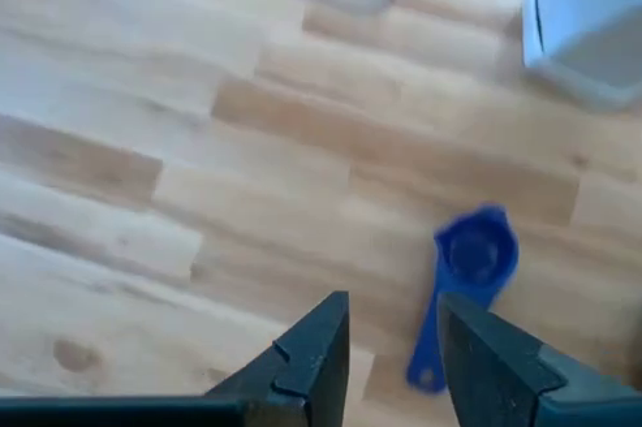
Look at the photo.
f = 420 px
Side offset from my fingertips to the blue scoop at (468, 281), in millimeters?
Right by 64 mm
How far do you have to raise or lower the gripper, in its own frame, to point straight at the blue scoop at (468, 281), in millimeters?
Down by 74 mm
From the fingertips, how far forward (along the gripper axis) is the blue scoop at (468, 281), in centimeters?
16.1 cm
